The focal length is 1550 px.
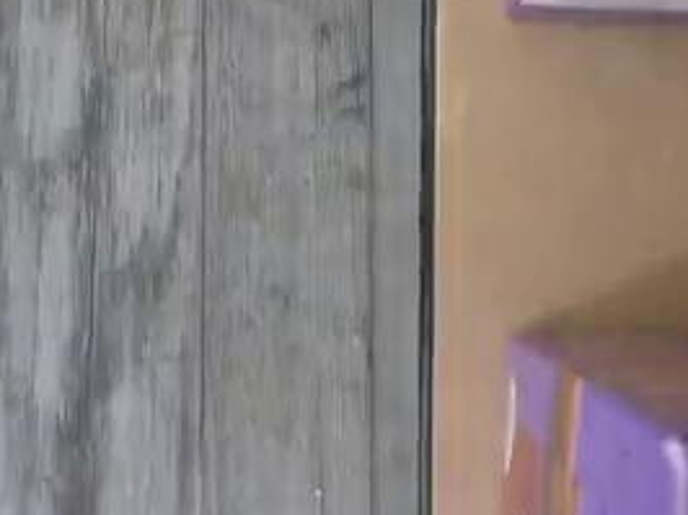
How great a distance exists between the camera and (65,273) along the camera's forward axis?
43.6 centimetres

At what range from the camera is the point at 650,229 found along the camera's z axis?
364 mm

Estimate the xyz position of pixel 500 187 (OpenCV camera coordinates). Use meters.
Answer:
(0.037, -0.016, 0.366)

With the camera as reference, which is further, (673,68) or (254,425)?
(254,425)

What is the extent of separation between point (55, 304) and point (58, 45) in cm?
7.2

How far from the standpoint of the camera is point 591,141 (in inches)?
14.36

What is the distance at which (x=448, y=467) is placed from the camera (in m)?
0.368

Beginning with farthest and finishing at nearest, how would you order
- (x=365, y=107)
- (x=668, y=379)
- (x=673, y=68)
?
(x=365, y=107), (x=673, y=68), (x=668, y=379)

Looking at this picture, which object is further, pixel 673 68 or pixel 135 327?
pixel 135 327

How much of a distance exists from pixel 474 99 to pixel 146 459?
0.144 m

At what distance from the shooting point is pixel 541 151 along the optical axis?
1.198 ft

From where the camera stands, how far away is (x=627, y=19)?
14.19 inches

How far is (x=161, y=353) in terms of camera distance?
17.18 inches

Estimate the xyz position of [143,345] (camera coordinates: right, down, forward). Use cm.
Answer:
(-5.5, 2.4, 43.6)

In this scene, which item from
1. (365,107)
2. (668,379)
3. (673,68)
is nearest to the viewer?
(668,379)

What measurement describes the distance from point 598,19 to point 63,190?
0.527 ft

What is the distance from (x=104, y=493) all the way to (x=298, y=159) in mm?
106

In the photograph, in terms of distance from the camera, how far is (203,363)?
43.6 cm

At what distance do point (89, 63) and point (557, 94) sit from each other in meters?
0.142

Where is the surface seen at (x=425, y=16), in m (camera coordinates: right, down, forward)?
(0.020, -0.058, 0.372)

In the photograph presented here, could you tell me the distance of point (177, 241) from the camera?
43.6cm

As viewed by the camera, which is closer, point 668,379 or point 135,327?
point 668,379

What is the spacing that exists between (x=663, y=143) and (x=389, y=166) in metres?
0.095
